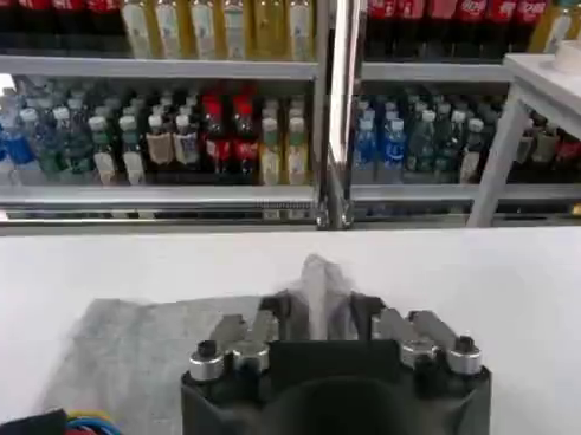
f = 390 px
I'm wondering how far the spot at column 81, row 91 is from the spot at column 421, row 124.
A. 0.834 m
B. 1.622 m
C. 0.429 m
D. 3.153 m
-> A. 0.834 m
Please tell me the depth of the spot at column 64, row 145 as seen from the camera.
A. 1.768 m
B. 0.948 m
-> B. 0.948 m
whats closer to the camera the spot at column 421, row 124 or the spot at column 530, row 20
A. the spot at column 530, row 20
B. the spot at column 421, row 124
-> A. the spot at column 530, row 20
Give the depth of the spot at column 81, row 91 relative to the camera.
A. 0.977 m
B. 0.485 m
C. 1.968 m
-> A. 0.977 m
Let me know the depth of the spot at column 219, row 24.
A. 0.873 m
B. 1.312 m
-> A. 0.873 m
